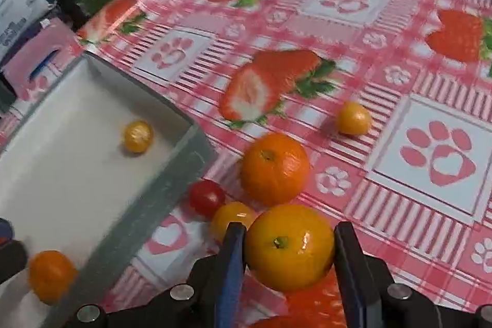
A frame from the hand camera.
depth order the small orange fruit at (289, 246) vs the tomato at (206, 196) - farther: The tomato.
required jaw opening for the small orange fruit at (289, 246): 3cm.
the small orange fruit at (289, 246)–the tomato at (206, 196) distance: 9cm.
